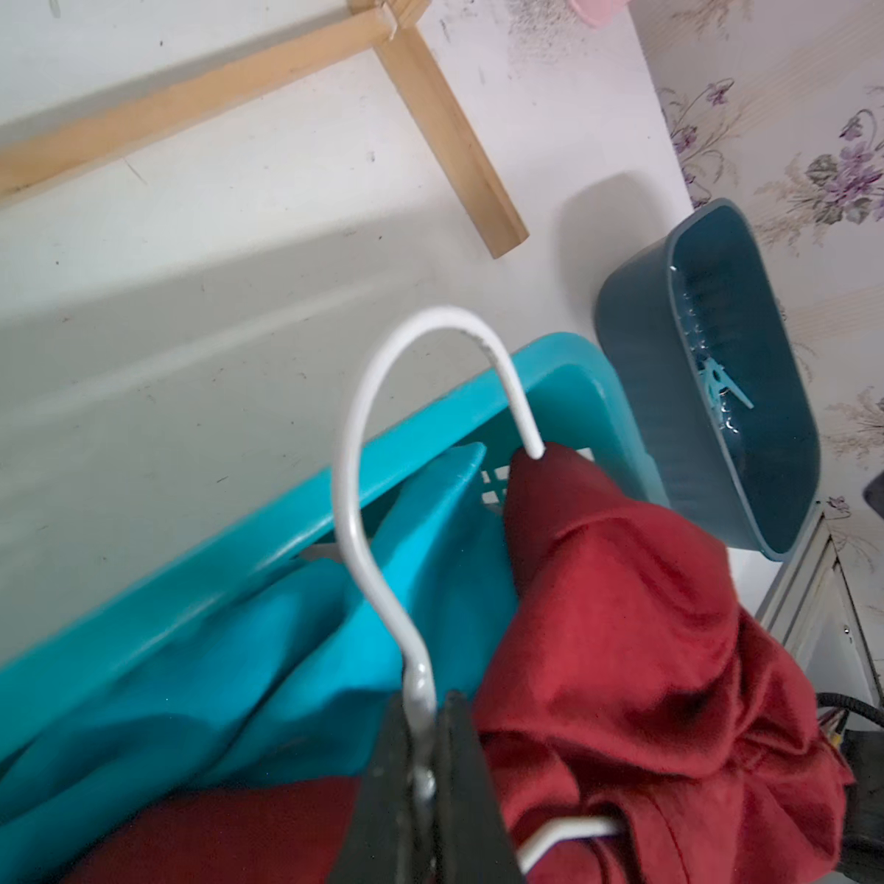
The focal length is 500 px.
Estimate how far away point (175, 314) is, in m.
0.20
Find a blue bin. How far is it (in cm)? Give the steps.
Location: (742, 504)
Endpoints: (660, 241), (769, 557)
Apparent span = sqrt((769 - 660)**2 + (557 - 241)**2) = 334 px
True span ~ 21.9 cm
Distance from the camera = focal length * true span / apparent span = 500 * 21.9 / 334 = 32.8 cm
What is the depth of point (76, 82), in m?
0.20
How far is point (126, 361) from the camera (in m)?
0.19
